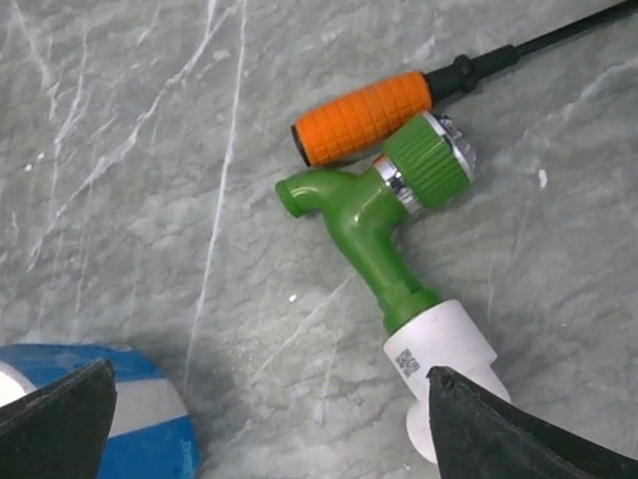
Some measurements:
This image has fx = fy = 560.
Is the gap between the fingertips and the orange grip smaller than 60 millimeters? no
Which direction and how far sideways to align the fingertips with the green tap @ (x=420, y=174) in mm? It's 61 millimeters right.
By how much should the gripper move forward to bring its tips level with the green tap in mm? About 111 millimeters along the axis.
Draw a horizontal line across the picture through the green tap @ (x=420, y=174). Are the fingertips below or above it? The fingertips appear below the green tap @ (x=420, y=174) in the picture.
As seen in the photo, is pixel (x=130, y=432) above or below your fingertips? Pixel (x=130, y=432) appears below the fingertips in the photo.
